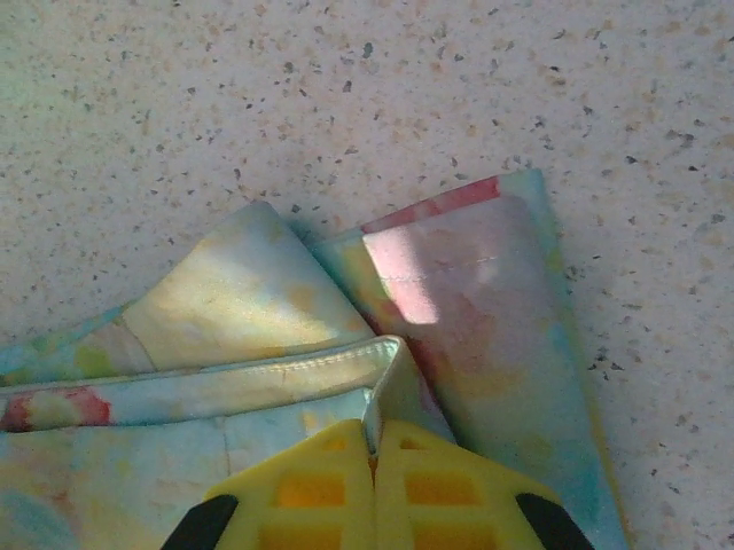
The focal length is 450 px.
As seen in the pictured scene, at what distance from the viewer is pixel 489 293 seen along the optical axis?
0.371ft

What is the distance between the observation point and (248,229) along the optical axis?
130 mm

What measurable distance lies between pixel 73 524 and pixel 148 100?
149 millimetres

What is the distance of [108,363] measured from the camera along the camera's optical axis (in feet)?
0.508

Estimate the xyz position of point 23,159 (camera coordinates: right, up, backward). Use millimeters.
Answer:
(-146, 51, -188)

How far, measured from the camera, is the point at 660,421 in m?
0.108

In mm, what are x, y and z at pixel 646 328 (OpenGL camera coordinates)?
(68, -12, -109)

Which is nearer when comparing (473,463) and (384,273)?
(473,463)

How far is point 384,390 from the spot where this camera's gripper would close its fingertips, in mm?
13

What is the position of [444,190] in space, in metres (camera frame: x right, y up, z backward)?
(0.021, 0.025, -0.125)

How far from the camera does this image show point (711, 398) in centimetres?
10.5

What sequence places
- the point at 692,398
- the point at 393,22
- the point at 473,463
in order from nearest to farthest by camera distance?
the point at 473,463, the point at 692,398, the point at 393,22

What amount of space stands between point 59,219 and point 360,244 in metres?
0.136

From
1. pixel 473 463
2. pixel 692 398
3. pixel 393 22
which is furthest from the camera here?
pixel 393 22

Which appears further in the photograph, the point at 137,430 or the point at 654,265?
the point at 137,430

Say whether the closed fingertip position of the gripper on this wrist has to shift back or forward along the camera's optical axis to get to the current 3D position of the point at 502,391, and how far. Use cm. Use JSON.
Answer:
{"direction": "forward", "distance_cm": 2.1}

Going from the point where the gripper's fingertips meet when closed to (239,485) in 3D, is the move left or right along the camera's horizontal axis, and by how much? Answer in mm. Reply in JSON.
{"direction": "left", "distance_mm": 21}

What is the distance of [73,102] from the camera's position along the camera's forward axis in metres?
0.176

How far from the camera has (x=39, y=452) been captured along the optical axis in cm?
15.1

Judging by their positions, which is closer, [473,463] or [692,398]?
[473,463]

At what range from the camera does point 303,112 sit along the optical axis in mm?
140

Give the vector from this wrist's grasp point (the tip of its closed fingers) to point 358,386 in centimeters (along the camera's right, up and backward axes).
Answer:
(-0.4, 0.5, -3.1)

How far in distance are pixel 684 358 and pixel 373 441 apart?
0.080 metres

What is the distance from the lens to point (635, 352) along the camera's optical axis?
110mm

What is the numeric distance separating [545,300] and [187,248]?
0.388ft

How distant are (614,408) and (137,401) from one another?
0.465 feet

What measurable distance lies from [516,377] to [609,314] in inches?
1.10
